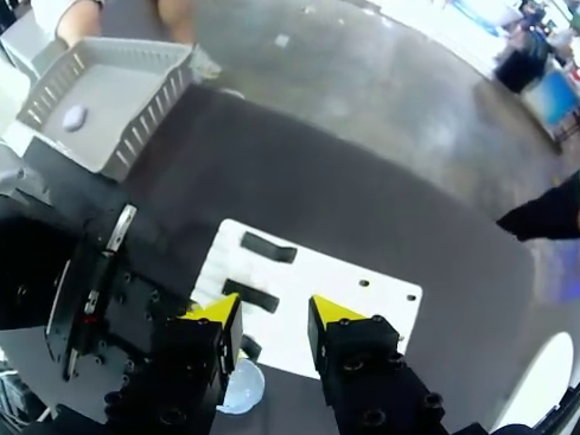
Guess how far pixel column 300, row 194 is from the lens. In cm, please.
Its depth is about 33.4 centimeters.
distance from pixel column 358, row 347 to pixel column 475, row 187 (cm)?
roughly 159.1 centimeters
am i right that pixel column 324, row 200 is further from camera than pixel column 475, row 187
Nope.
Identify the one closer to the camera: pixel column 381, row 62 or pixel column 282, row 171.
That's pixel column 282, row 171.
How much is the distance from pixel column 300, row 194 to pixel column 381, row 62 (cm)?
Looks like 161.6 centimeters.
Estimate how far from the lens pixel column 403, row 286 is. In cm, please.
Pixel column 403, row 286 sits about 31.2 centimeters away.
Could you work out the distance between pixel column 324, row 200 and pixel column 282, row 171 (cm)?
About 6.9 centimeters.
